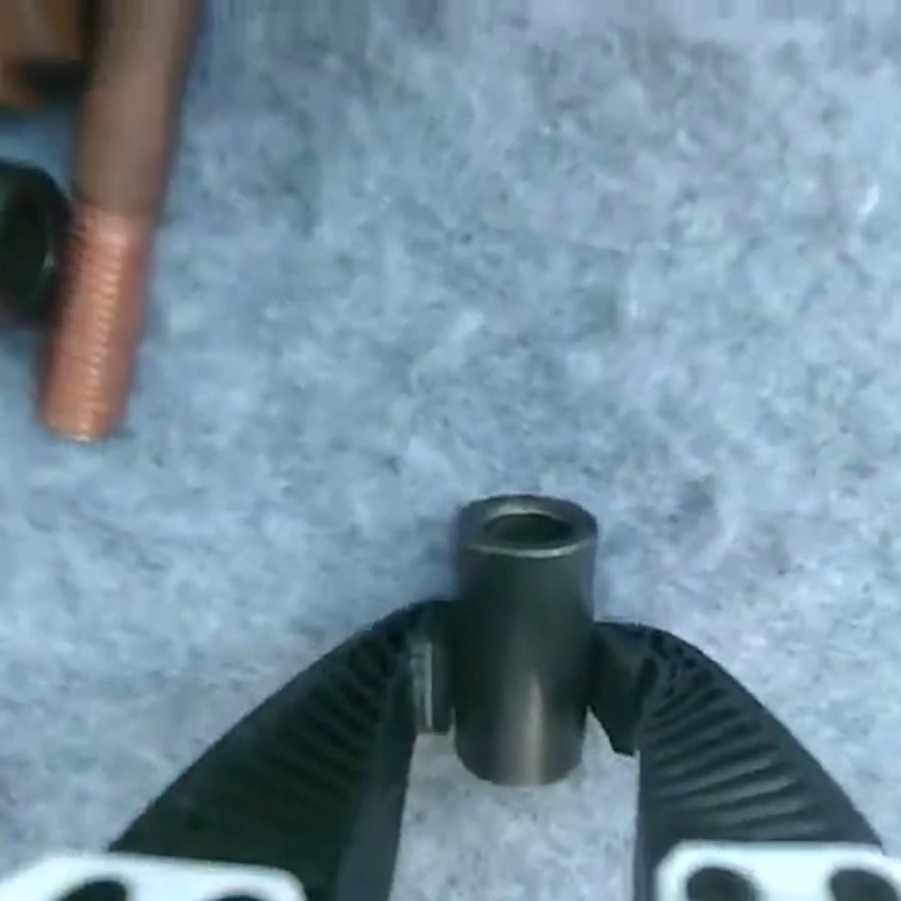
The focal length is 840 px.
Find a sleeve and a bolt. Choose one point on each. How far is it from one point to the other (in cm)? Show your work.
Sleeve: at (0, 228), depth ~ 9.8 cm
Bolt: at (111, 243), depth ~ 10.6 cm
Difference in the image plane ~ 0.9 cm
Depth difference = 10.6 - 9.8 = 0.8 cm
Distance = sqrt(difference in the image plane**2 + depth difference**2) = sqrt(0.9**2 + 0.8**2) = 1.2 cm
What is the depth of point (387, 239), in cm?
11.3
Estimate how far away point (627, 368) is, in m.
0.118
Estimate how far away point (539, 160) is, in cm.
11.0
